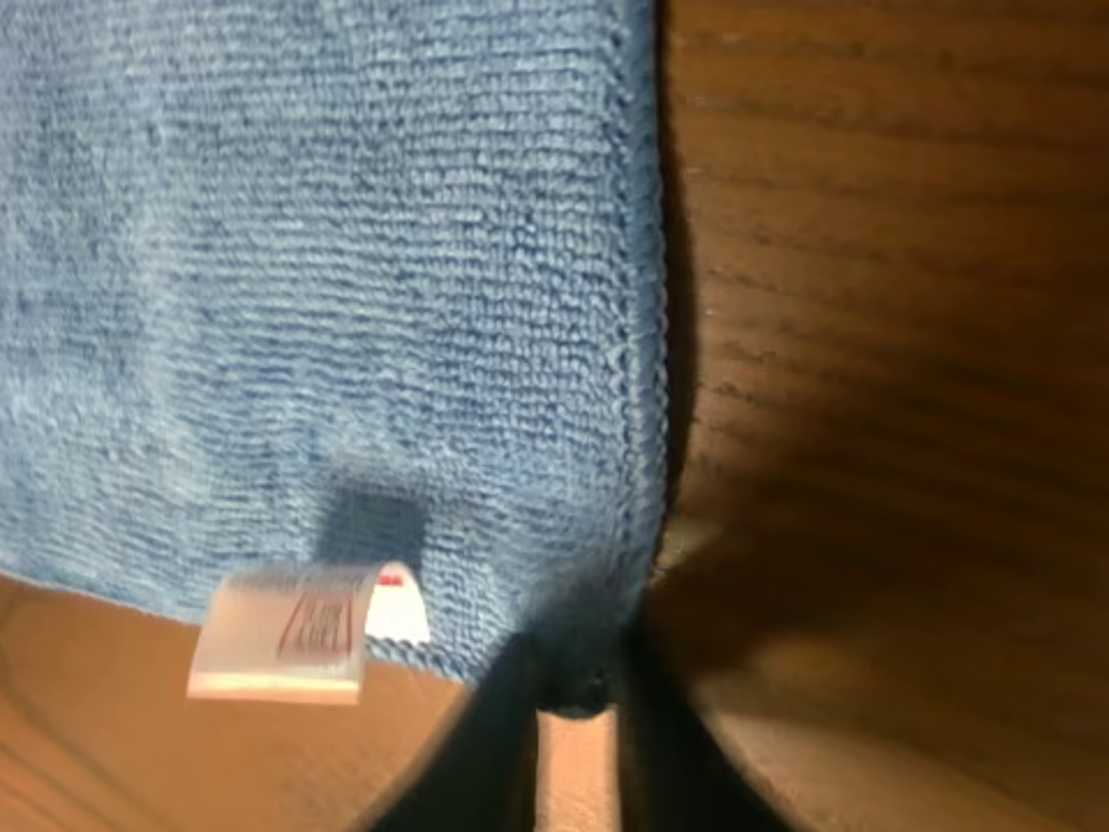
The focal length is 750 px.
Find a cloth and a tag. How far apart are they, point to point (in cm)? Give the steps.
Cloth: pixel (248, 280), depth ≈ 9.7 cm
Tag: pixel (294, 615), depth ≈ 9.8 cm
Difference across the image ≈ 4.4 cm
Depth difference = 9.8 - 9.7 = 0.1 cm
Distance = sqrt(difference across the image^2 + depth difference^2) = sqrt(4.4^2 + 0.1^2) = 4.4 cm
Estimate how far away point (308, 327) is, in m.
0.095
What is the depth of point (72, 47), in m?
0.096
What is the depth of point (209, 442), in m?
0.108
